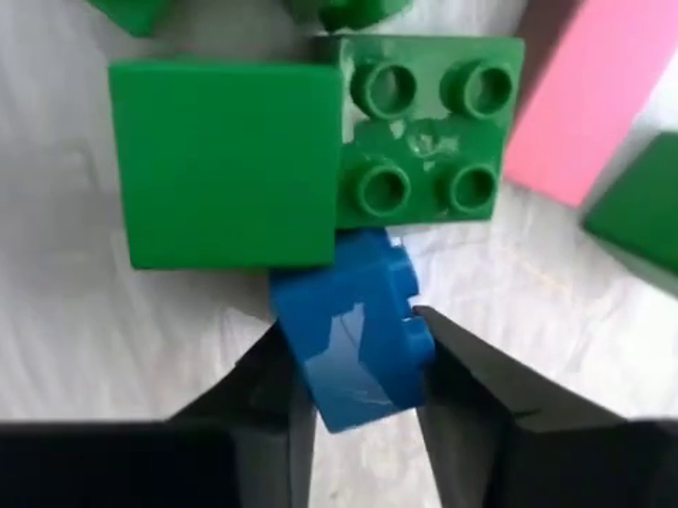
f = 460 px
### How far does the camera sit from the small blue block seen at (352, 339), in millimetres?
79

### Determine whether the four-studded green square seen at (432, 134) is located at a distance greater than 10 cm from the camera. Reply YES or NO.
NO

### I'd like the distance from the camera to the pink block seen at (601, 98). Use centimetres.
8.4

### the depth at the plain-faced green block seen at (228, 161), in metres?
0.063

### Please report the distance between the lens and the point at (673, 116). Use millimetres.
111

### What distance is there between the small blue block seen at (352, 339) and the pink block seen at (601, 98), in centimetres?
6.2

